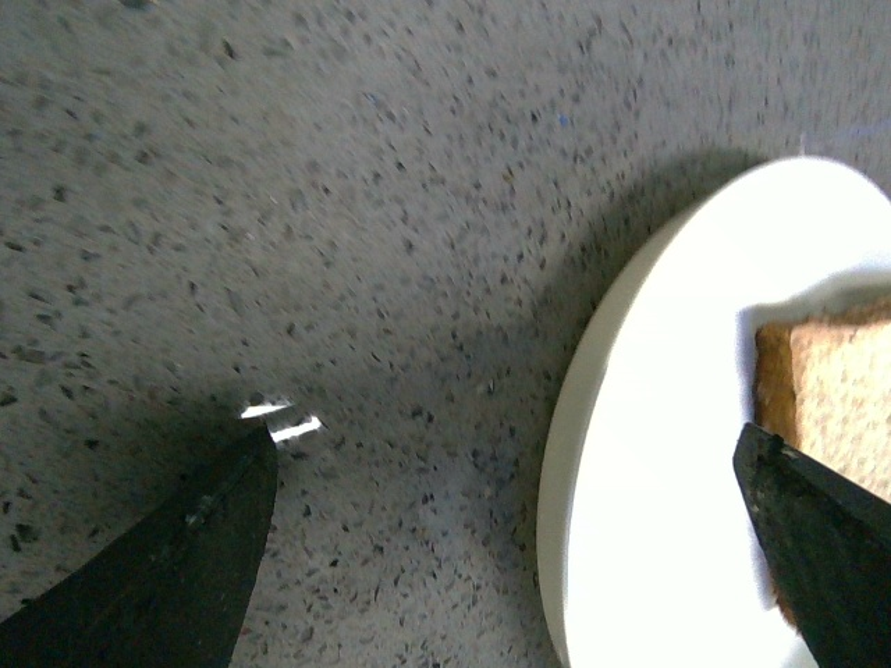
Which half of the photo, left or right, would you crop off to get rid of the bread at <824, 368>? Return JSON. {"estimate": "right"}
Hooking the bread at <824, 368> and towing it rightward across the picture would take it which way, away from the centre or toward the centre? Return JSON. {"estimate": "away from the centre"}
